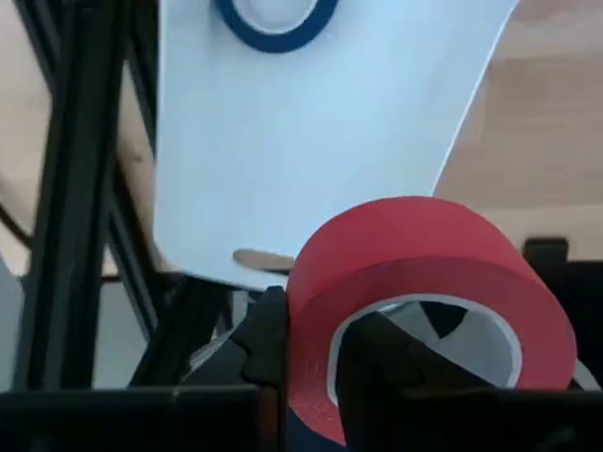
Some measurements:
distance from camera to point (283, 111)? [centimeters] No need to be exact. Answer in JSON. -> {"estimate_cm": 24}
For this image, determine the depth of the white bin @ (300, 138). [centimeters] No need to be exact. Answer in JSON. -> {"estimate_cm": 25}
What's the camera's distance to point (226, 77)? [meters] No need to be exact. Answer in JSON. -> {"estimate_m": 0.22}
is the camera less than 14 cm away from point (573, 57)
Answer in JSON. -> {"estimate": false}
